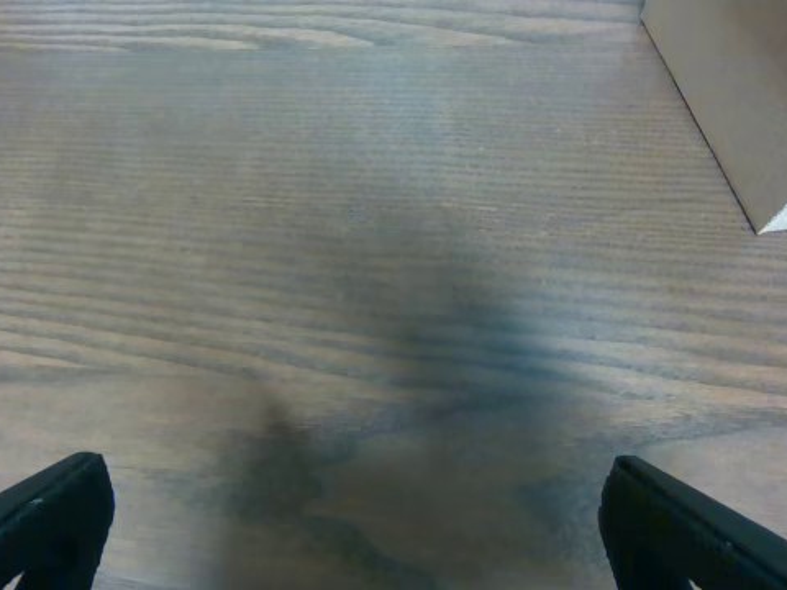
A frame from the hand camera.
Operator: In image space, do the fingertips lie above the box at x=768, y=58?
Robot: no
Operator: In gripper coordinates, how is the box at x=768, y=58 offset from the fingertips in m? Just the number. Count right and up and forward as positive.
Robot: [0.144, 0.066, 0.130]
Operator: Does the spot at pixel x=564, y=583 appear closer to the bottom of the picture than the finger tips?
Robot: yes
